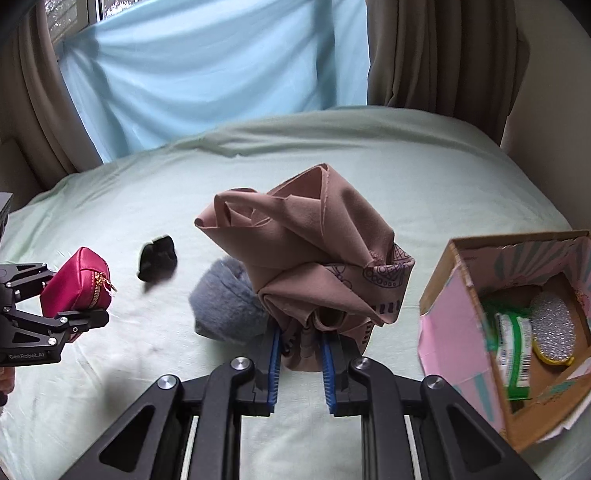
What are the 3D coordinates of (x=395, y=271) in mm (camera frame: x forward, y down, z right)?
(91, 12, 40)

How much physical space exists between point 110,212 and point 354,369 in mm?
587

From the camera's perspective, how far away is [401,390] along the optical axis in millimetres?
63

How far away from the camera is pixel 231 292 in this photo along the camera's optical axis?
192 mm

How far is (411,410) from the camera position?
0.057m

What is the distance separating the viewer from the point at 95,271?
15.8 cm

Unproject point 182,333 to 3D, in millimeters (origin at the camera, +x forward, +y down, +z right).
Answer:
(236, 103, -128)

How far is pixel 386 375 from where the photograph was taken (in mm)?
66

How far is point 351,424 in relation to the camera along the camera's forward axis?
0.162 meters

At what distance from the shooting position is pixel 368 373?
6.8 cm

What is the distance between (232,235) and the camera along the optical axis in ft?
0.300

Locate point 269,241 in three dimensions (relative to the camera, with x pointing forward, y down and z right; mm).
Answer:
(94, 1, -10)

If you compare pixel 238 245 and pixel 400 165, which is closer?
pixel 238 245

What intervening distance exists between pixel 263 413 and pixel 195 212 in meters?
0.374

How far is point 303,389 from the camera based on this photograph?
7.50 inches

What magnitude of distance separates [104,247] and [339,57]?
0.907m

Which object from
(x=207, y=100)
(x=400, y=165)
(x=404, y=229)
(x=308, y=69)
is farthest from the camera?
(x=207, y=100)

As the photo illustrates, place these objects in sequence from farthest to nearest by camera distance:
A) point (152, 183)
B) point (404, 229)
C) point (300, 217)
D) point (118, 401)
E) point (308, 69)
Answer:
point (308, 69)
point (152, 183)
point (404, 229)
point (118, 401)
point (300, 217)

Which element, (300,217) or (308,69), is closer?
(300,217)

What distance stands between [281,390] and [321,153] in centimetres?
42.8

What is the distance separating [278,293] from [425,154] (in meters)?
0.511

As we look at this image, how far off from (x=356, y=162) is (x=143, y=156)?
25.41 inches

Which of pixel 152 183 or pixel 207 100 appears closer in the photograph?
pixel 152 183
